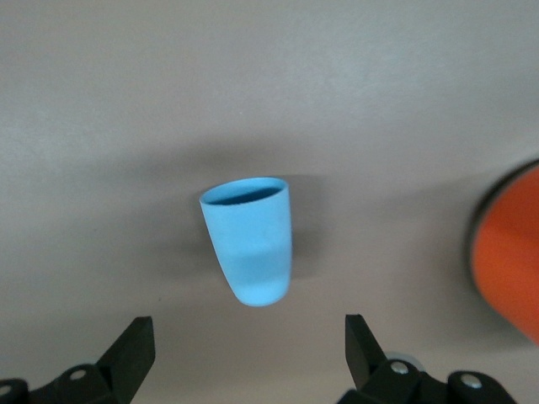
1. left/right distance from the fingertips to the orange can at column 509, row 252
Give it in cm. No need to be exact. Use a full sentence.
For the fingers to line up with the orange can at column 509, row 252, the hand should shift 21cm to the right.
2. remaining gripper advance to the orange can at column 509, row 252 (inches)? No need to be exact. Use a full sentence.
To be level with the orange can at column 509, row 252, the gripper must still advance 4in.
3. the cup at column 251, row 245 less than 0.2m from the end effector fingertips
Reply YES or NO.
YES
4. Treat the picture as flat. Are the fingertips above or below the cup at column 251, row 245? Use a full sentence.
In the picture, the fingertips are below the cup at column 251, row 245.
